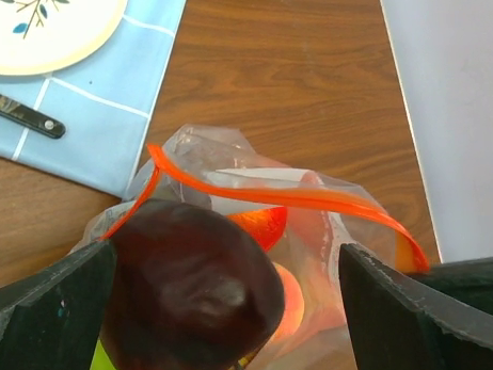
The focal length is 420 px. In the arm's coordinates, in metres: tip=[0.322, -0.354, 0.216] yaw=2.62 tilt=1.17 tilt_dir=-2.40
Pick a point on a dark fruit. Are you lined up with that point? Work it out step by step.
Dark fruit: at (194, 306)
Going straight down, the gripper lands at: (208, 254)
Offset right in the image ≈ -0.007 m
Offset up in the image ≈ -0.019 m
Image right, in the arm's axes = (cos(yaw), sin(yaw)) = (cos(2.62), sin(2.62)) = (-0.867, 0.498)
Image up, in the arm's axes = (-sin(yaw), cos(yaw)) = (-0.498, -0.867)
Move = offset right · image right + offset up · image up = -0.007 · (-0.867, 0.498) + (-0.019) · (-0.498, -0.867) = (0.016, 0.013) m
Goal = tip + move = (0.322, -0.354) + (0.016, 0.013) = (0.338, -0.341) m
Distance to move = √(0.016² + 0.013²) = 0.021 m
Lined up (within 0.02 m)? 0.021 ≥ 0.02, so no
